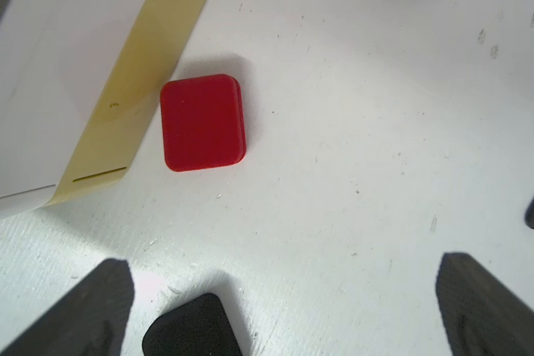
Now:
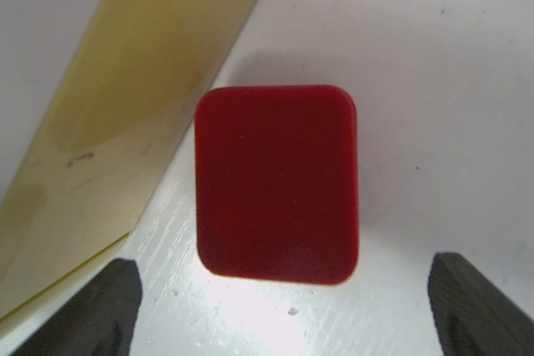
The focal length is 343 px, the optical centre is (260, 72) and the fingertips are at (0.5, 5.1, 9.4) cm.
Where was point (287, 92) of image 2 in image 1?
[200, 75]
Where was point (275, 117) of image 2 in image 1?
[195, 87]
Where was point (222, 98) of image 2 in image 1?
[173, 85]
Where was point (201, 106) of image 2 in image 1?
[163, 91]
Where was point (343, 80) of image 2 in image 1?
[231, 71]
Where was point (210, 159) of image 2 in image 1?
[166, 111]
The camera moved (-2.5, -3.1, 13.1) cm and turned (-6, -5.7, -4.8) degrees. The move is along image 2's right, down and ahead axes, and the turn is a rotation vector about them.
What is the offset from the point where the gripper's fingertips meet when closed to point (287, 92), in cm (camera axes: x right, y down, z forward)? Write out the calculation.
In image 1: (200, 75)
Lens distortion: small
Corrected for the turn = (200, 75) rotated by (6, 5.7, 4.8) degrees = (236, 36)
Parallax in y = 36 - 92 = -56 px
Pixels from centre = 36 - 72 = -36 px
Depth = (focal length × move down - pixels from centre × move ahead) / parallax = (343 × (-3.1) - (-36) × 13.1) / (-56) = (-1063.3 - (-471.6)) / (-56) = -591.7 / (-56) = 10.6 cm
Right of the camera = (x - centre x) × depth / focal length = (287 - 260) × 10.6 / 343 = 0.8 cm
Down from the camera = (y - centre y) × depth / focal length = (92 - 72) × 10.6 / 343 = 0.6 cm
From the fingertips = (right, down, depth) - fingertips = (0.8, 0.6, 10.6) - (0.5, 5.1, 9.4) = (0.3, -4.5, 1.2) cm
Would the fingertips close on that exact spot? no
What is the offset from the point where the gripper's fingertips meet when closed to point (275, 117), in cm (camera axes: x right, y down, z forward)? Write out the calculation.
In image 1: (195, 87)
Lens distortion: small
Corrected for the turn = (195, 87) rotated by (6, 5.7, 4.8) degrees = (230, 47)
Parallax in y = 47 - 117 = -70 px
Pixels from centre = 47 - 72 = -25 px
Depth = (focal length × move down - pixels from centre × move ahead) / parallax = (343 × (-3.1) - (-25) × 13.1) / (-70) = (-1063.3 - (-327.5)) / (-70) = -735.8 / (-70) = 10.5 cm
Right of the camera = (x - centre x) × depth / focal length = (275 - 260) × 10.5 / 343 = 0.5 cm
Down from the camera = (y - centre y) × depth / focal length = (117 - 72) × 10.5 / 343 = 1.4 cm
From the fingertips = (right, down, depth) - fingertips = (0.5, 1.4, 10.5) - (0.5, 5.1, 9.4) = (0.0, -3.7, 1.1) cm
Would the fingertips close on that exact spot? no
